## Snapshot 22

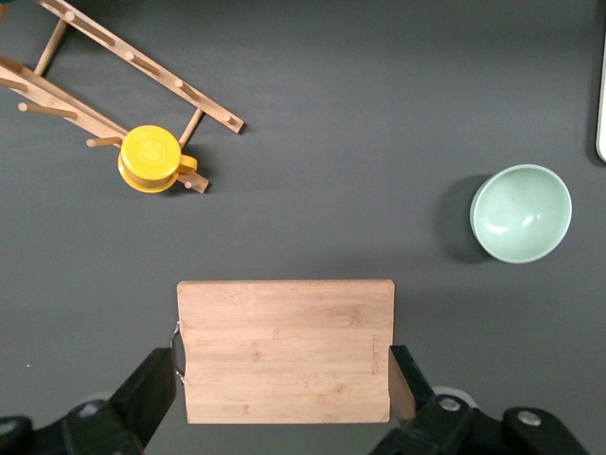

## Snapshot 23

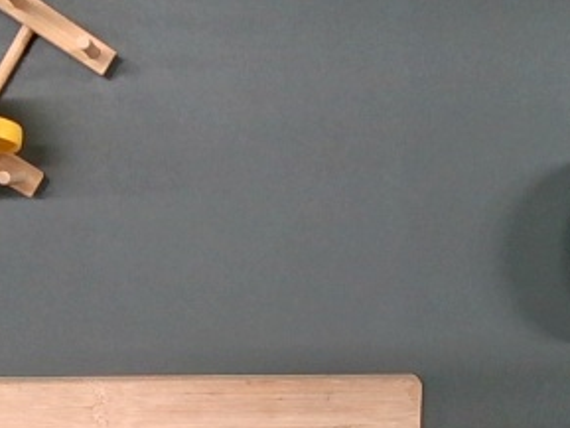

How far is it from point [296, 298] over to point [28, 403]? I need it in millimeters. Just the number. 215
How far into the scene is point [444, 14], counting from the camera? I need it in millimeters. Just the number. 568
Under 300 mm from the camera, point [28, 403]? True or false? False
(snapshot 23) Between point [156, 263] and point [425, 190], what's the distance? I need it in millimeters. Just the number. 204
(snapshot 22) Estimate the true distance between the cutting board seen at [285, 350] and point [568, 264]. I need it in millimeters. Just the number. 459
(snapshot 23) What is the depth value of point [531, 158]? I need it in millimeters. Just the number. 577
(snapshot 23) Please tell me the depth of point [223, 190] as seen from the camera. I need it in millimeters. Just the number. 562
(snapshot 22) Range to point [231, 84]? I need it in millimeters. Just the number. 521
